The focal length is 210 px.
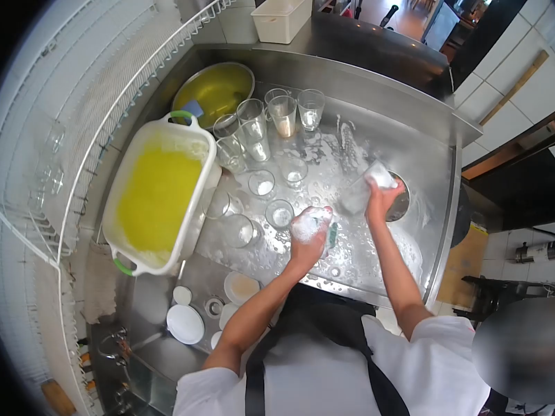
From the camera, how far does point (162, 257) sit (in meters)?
0.535

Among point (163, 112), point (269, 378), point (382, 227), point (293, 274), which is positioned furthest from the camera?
point (163, 112)

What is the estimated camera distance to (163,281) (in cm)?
98.4

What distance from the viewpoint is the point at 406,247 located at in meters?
0.609

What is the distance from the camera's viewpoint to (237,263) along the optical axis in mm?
668

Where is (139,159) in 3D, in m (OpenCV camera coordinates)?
(-0.451, -0.158, 0.575)

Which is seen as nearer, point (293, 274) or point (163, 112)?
point (293, 274)

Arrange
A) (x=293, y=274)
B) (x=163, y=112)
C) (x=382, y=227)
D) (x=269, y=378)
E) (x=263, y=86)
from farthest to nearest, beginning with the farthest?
1. (x=263, y=86)
2. (x=163, y=112)
3. (x=382, y=227)
4. (x=293, y=274)
5. (x=269, y=378)

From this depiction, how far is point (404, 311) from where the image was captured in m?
0.361

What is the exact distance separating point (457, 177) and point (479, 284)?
1603mm

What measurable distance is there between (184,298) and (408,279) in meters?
1.046

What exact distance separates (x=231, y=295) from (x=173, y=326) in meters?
0.445

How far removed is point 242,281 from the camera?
3.094 feet

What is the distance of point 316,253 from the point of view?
0.350 m

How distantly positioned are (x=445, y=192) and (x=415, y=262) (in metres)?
0.296

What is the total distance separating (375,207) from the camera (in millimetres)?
458

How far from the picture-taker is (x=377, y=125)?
703 mm

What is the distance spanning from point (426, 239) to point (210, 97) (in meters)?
0.987

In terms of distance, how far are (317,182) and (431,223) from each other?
0.445 m

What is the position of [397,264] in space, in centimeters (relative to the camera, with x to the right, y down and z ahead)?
(27.0, 12.8, 41.6)

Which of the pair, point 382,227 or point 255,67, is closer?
point 382,227

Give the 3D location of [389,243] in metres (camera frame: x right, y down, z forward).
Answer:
(0.258, 0.083, 0.439)
